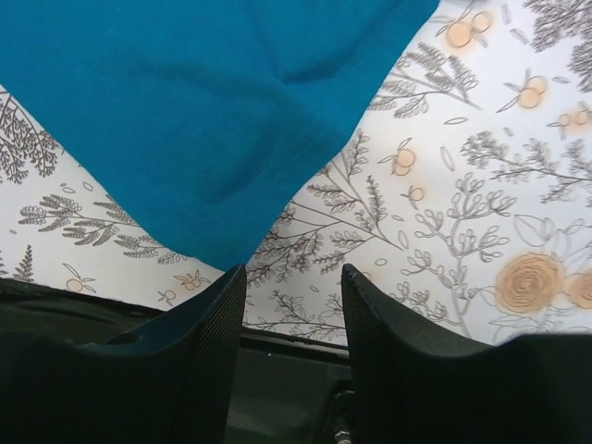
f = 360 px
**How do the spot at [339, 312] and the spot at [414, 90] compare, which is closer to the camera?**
the spot at [414, 90]

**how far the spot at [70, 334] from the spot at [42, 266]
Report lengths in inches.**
roughly 1.8 inches

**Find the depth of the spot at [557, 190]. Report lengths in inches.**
roughly 7.5 inches

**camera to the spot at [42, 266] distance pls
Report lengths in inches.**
roughly 7.6 inches

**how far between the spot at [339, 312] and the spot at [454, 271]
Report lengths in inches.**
roughly 2.7 inches

